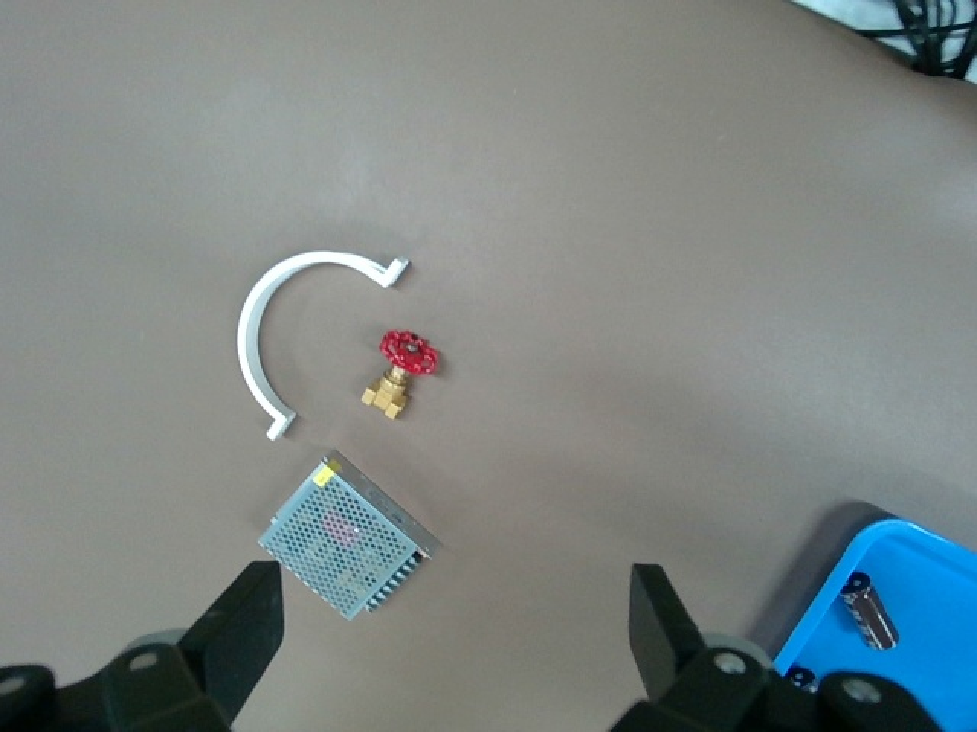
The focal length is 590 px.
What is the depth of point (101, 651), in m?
0.59
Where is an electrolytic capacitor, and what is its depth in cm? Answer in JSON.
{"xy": [860, 595], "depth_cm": 50.7}
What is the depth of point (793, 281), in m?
0.50
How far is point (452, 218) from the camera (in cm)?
51.3
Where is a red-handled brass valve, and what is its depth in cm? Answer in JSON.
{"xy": [408, 354], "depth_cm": 49.2}
